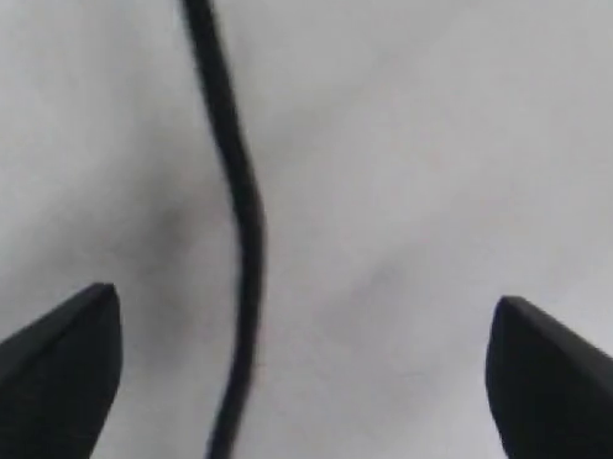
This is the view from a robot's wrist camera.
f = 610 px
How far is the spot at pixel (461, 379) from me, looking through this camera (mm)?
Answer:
Roughly 202 mm.
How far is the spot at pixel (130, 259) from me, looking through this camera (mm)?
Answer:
Roughly 150 mm.
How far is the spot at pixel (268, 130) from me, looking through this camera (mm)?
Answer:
Roughly 149 mm.
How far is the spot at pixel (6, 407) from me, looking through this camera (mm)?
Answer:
Roughly 79 mm.
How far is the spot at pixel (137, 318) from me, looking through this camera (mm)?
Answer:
Roughly 157 mm.
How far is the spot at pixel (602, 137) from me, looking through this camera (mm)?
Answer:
Roughly 185 mm.
